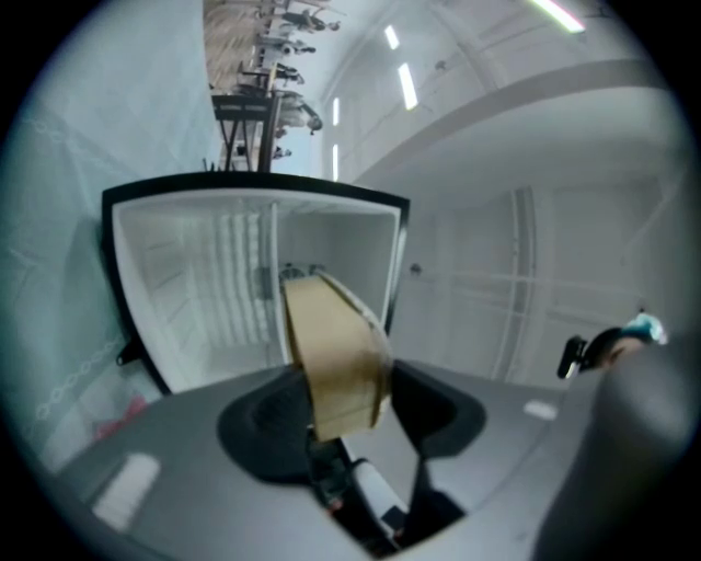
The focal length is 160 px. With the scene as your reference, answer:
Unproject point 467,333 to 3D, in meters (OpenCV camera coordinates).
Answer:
(1.661, 0.761, 2.034)

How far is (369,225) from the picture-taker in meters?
0.309

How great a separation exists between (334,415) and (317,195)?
0.733 ft

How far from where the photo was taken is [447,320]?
2.315 m

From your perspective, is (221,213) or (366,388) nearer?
(366,388)

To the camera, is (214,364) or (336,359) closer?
(336,359)

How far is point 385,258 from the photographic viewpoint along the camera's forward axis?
294 millimetres

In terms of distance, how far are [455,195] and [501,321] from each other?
1.682 m

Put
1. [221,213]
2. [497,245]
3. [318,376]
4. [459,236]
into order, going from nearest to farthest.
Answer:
[318,376] < [221,213] < [497,245] < [459,236]

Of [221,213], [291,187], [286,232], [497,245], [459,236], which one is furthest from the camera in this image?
[459,236]

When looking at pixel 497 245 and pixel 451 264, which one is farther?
pixel 451 264

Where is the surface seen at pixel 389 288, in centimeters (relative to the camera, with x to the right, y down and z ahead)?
(7.1, 1.5, 30.3)

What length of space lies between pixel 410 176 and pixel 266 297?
6.187ft

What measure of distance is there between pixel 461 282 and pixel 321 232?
7.741ft

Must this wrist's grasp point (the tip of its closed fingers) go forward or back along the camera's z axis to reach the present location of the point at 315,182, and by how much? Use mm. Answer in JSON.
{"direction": "forward", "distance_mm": 78}

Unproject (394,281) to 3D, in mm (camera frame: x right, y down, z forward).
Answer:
(82, 0, 305)

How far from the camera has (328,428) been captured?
85 millimetres

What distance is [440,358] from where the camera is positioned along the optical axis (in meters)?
2.389

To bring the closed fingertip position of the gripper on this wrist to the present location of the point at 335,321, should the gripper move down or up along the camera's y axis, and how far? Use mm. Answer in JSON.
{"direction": "up", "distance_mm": 30}

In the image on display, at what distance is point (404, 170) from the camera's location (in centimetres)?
149.4

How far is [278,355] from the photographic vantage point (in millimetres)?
383

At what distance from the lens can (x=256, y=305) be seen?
0.391m

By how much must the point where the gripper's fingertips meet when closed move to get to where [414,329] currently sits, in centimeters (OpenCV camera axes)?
(114.9, 83.8, 275.0)

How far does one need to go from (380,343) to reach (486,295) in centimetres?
243.8

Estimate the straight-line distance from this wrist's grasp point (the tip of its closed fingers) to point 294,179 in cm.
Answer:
20.3

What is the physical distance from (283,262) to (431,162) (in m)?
1.683

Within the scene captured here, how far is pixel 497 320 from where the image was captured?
5.447 ft
